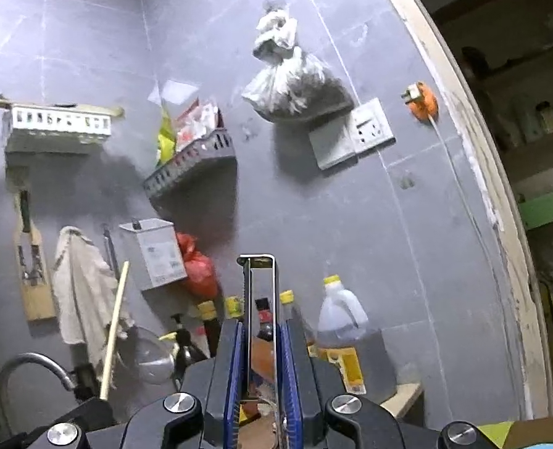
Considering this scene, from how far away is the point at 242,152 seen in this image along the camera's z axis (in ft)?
2.989

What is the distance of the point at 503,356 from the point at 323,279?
1.311 ft

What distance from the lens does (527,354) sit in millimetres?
540

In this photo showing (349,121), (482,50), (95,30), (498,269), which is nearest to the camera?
(498,269)

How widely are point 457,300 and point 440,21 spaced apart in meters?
1.782

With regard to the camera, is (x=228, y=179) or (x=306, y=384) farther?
(x=228, y=179)

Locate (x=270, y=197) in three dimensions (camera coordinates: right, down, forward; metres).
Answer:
(-0.013, -0.061, 0.863)

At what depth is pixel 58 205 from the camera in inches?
30.36

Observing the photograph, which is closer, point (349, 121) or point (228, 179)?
point (349, 121)

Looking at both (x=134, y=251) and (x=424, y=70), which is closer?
(x=424, y=70)

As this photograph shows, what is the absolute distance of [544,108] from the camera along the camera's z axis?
4.775ft

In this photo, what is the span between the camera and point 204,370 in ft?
0.305

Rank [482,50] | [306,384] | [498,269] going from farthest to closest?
1. [482,50]
2. [498,269]
3. [306,384]

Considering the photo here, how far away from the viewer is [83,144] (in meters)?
0.803

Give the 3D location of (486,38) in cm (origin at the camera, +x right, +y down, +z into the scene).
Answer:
(112.4, -98.2, 161.2)

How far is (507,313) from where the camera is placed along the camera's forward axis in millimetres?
563

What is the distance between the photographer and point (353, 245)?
74.3 centimetres

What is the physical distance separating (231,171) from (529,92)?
62.37 inches

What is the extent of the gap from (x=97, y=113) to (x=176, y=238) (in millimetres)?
366

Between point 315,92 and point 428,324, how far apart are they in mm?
484

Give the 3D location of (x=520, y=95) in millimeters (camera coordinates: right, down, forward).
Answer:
(1228, -643, 1536)

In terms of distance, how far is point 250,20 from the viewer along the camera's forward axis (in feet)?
2.860

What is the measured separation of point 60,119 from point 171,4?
2.105ft
